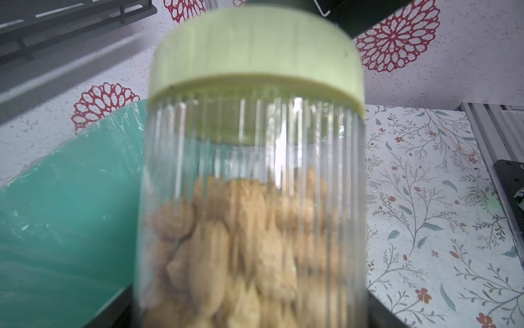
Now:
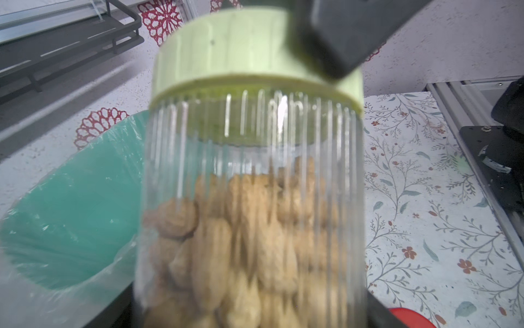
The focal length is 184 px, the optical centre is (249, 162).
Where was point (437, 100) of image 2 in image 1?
[471, 123]
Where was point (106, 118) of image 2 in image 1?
[109, 94]
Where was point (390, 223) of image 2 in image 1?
[405, 257]
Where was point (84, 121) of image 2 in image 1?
[84, 95]
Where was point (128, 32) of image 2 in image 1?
[139, 0]
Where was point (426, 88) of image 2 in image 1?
[460, 108]
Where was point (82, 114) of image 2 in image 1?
[82, 88]
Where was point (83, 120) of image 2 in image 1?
[83, 95]
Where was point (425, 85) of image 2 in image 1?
[460, 104]
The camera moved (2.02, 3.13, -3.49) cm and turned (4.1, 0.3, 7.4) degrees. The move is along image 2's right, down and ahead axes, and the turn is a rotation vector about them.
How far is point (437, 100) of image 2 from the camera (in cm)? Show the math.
Same point in image 1: (471, 123)
Lens distortion: small
With the camera's turn undone = (471, 123) rotated by (-4.1, -0.3, -7.4) degrees = (459, 109)
Disparity in x = 459 - 437 = 22 px
Pixels from centre = 459 - 249 = 210 px
Depth = (focal length * move right - pixels from centre * move ahead) / disparity = (184 * 2.02 - 210 * (-3.49)) / 22 = (371.68 - (-732.9)) / 22 = 1104.58 / 22 = 50.2 cm
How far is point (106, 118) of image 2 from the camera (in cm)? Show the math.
Same point in image 1: (109, 94)
Lens distortion: small
With the camera's turn undone = (109, 94) rotated by (-4.1, -0.3, -7.4) degrees = (104, 126)
Disparity in y = 126 - 118 = 8 px, too small to triangulate
Estimated depth: about 47.2 cm
